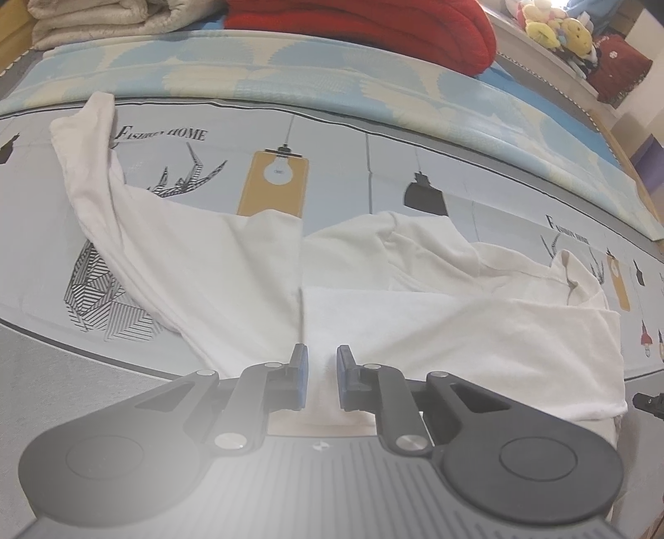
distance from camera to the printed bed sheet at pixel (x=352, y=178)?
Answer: About 12.9 inches
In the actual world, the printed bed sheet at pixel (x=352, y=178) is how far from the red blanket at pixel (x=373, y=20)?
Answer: About 16.2 inches
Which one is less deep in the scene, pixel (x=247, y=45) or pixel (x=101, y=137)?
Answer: Pixel (x=101, y=137)
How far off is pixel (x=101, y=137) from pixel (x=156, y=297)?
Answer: About 9.1 inches
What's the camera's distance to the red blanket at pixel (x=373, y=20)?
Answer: About 17.4 inches
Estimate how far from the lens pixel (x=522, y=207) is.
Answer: About 15.0 inches
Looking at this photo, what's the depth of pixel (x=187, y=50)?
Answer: About 15.7 inches
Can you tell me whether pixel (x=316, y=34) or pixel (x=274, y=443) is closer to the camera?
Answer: Pixel (x=274, y=443)
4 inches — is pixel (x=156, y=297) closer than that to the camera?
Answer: No
